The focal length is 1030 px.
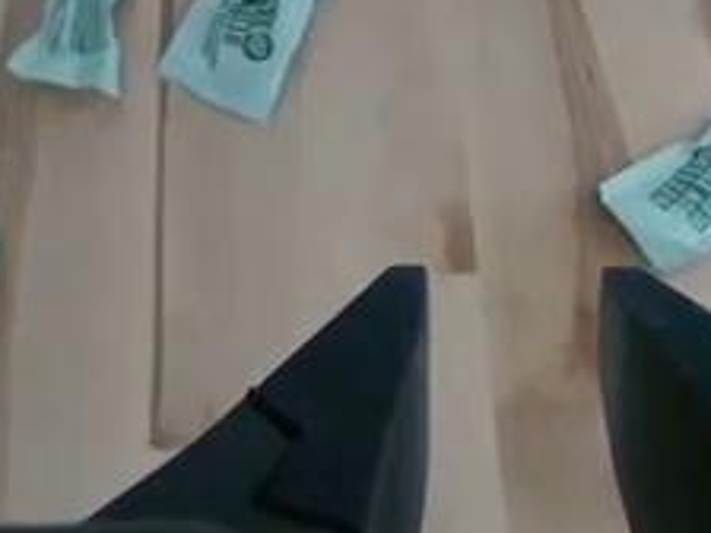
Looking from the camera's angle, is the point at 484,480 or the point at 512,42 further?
the point at 512,42

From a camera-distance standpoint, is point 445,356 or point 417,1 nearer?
point 445,356

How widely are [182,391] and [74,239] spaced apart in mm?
49

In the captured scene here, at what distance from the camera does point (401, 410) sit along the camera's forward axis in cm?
7.9

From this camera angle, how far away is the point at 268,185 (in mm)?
287

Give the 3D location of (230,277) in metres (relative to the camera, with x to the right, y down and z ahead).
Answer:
(-0.032, 0.002, 0.277)

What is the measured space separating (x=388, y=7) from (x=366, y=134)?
45mm

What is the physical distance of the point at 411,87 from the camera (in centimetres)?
30.4

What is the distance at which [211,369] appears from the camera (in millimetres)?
269

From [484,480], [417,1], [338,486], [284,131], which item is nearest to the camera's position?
[338,486]

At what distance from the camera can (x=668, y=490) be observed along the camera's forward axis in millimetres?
86

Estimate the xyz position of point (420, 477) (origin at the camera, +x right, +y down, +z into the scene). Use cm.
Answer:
(0.6, 1.9, 9.6)

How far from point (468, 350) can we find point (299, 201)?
0.201 feet

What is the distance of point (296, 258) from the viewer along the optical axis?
0.281m

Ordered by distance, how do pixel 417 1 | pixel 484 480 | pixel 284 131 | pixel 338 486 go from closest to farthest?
pixel 338 486
pixel 484 480
pixel 284 131
pixel 417 1

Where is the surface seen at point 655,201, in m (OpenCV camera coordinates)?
(0.089, -0.019, 0.300)

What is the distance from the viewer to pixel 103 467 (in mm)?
258

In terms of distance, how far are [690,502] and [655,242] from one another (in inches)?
8.85

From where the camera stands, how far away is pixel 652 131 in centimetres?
31.2

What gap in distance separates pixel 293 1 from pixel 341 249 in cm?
7.5

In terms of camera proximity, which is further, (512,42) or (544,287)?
(512,42)

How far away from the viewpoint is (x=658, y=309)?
9.3 cm

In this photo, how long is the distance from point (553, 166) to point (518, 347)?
5.7cm
